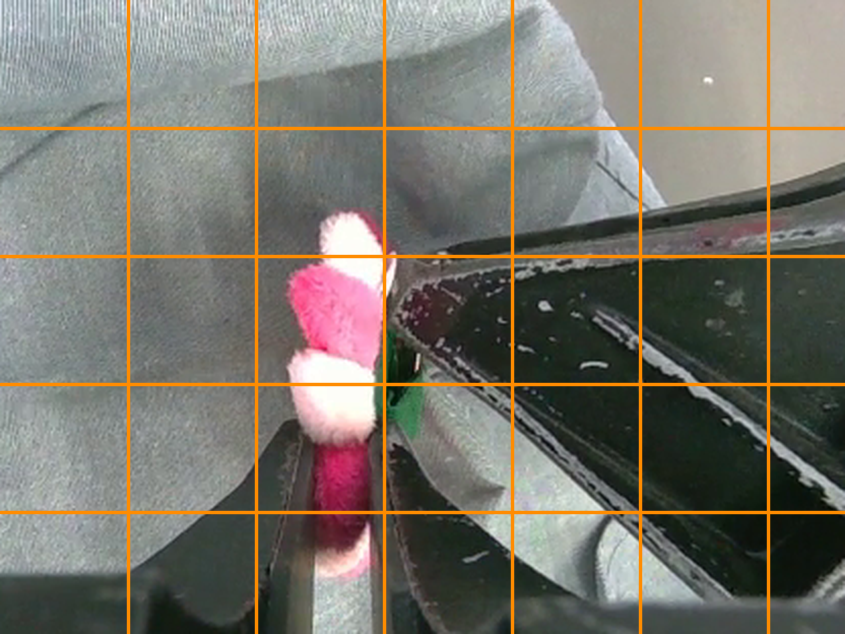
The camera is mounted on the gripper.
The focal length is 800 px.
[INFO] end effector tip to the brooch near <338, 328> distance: 0.031 metres.
